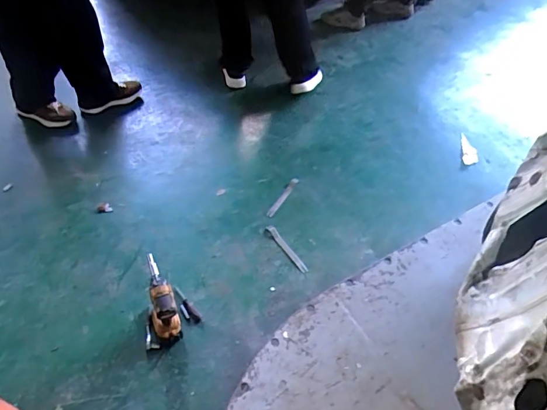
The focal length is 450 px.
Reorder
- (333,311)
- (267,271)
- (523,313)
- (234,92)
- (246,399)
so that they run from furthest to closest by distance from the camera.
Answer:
(234,92)
(267,271)
(333,311)
(246,399)
(523,313)

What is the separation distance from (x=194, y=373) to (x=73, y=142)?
1.03 meters

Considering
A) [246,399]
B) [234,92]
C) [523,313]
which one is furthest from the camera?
[234,92]

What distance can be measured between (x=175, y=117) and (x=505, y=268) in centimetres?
155.7

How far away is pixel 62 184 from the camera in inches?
65.68

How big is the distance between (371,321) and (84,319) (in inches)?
34.44

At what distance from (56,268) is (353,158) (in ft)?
4.13

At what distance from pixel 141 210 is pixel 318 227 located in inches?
26.23

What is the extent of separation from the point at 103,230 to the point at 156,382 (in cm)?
58.2

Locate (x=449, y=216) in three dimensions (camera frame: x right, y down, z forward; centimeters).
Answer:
(64.3, 4.2, 165.1)

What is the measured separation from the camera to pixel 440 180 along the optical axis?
6.529 feet

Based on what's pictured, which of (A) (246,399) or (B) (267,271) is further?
(B) (267,271)

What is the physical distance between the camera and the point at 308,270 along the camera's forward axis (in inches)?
63.41

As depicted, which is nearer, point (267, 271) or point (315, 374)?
point (315, 374)

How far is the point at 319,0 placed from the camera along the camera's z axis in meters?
2.46

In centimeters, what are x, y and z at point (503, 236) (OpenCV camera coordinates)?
(41.2, 5.7, 81.0)

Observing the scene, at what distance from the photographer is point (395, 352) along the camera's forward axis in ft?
4.11

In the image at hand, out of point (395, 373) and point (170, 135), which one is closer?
point (395, 373)

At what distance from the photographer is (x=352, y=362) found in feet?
4.11

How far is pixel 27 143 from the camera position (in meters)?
1.75

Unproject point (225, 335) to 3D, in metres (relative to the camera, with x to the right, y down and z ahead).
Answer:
(-0.153, 0.419, 1.451)

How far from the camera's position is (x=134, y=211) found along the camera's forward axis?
1.68m

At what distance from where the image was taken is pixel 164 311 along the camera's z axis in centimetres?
123.6
